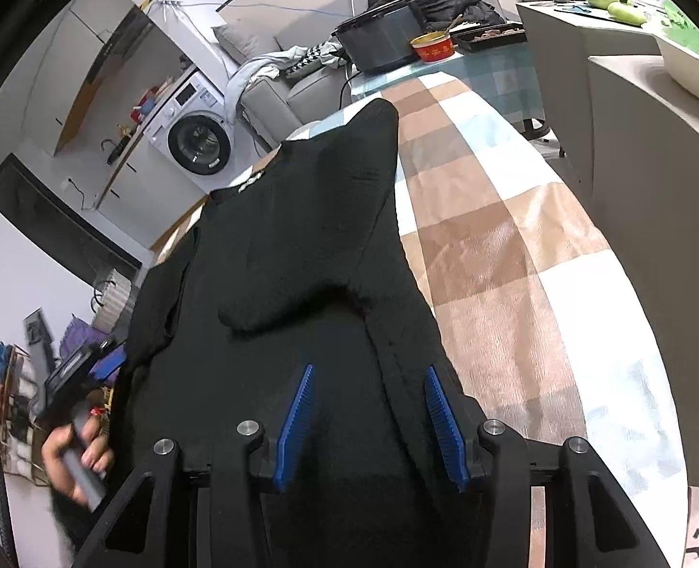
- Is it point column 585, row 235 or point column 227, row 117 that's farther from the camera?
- I'd go with point column 227, row 117.
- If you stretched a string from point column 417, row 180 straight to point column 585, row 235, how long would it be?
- They're about 152mm apart.
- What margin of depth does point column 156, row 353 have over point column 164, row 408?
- Just about 71mm.
